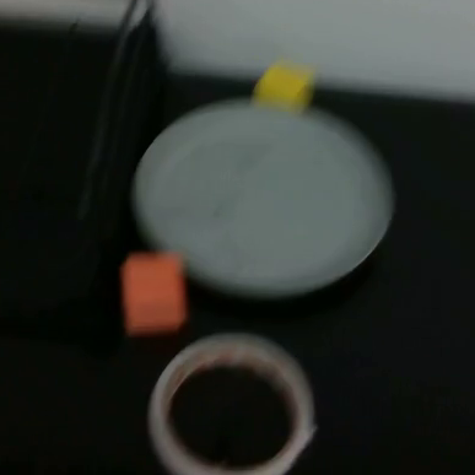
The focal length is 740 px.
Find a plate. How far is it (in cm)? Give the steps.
Location: (263, 199)
Edge pixels: (135, 176), (391, 223)
Span in pixels = √((391 - 135)² + (223 - 176)²) = 260 px
Actual span ≈ 20.9 cm
Depth = focal length · actual span / span in pixels = 740 · 20.9 / 260 = 59.5 cm
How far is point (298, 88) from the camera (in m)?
0.676
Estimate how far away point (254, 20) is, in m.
0.708
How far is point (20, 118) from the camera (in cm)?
62.6
